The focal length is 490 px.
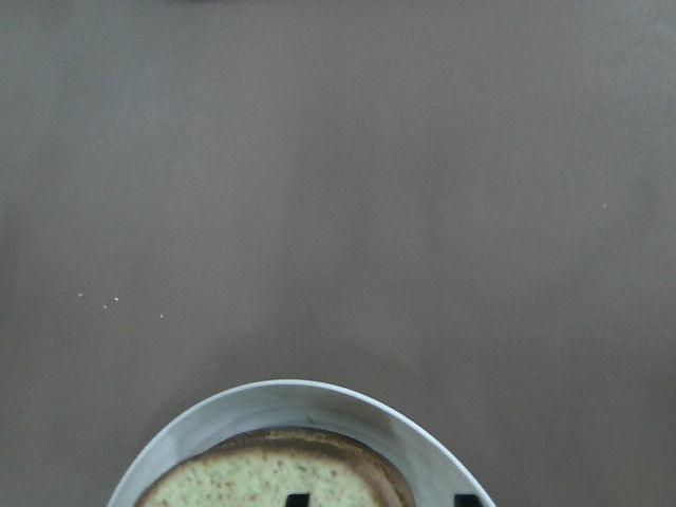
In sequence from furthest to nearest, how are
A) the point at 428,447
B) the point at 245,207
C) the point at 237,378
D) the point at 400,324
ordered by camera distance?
the point at 245,207 → the point at 237,378 → the point at 400,324 → the point at 428,447

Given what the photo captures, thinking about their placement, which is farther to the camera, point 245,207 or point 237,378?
point 245,207

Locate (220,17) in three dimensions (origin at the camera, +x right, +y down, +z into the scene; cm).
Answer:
(-7.7, -15.1, 31.5)

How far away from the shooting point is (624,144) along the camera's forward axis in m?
0.21

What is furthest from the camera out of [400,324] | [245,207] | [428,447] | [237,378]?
[245,207]

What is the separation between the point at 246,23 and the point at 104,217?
151 millimetres

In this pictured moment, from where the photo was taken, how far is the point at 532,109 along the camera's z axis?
230 mm

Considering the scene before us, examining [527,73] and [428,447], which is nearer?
[428,447]

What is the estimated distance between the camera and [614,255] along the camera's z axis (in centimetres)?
20.4

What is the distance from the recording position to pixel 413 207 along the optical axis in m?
0.24

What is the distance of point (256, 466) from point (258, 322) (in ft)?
0.27

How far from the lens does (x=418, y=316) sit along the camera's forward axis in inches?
8.92

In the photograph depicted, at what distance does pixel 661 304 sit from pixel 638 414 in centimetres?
4.4

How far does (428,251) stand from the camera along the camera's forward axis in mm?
232

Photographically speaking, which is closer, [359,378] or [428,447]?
[428,447]

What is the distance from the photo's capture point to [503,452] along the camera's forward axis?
0.20 metres

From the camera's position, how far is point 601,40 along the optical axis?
0.741ft

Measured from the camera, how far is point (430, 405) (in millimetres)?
216

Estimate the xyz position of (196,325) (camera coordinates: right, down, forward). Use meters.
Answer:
(-0.078, 0.040, 0.267)

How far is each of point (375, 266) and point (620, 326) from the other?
0.11 metres

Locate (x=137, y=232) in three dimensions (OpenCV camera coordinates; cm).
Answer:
(-12.3, -1.2, 29.7)

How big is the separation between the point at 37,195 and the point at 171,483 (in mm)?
242

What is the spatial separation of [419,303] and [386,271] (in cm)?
2.3
